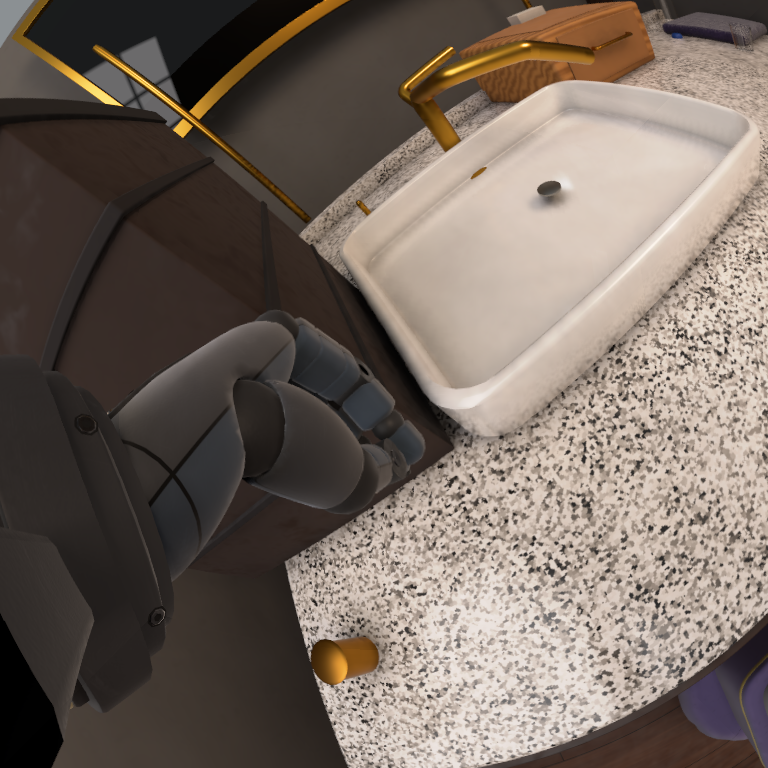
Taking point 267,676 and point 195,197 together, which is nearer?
point 195,197

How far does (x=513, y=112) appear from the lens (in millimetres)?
500

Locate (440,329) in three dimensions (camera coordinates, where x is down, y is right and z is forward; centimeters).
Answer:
(-7.4, 7.7, 45.3)

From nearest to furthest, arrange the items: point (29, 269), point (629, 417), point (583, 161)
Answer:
point (29, 269) < point (629, 417) < point (583, 161)

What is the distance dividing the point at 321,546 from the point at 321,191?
4.198 feet

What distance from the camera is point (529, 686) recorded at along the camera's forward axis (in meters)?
0.202

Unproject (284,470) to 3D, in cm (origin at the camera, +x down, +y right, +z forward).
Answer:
(2.0, -2.3, 7.3)

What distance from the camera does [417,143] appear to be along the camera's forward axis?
31.77 inches

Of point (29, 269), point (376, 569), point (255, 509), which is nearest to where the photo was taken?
point (29, 269)

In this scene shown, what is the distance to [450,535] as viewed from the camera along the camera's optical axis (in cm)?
33.1

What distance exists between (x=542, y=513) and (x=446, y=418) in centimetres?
16.4

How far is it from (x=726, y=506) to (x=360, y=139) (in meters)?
1.474

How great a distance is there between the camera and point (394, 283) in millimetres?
568

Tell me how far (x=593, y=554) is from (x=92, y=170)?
18.41 inches

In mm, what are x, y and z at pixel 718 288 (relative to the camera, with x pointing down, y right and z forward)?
(-108, 377, 237)

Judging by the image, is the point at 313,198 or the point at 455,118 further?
the point at 313,198

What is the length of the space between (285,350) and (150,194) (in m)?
0.175

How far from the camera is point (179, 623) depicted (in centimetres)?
65.3

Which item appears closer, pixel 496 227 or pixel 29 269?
pixel 29 269

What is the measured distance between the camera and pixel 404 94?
1.618ft

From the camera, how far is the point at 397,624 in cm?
31.1

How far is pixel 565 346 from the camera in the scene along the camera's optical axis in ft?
0.888

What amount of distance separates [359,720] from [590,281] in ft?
1.962
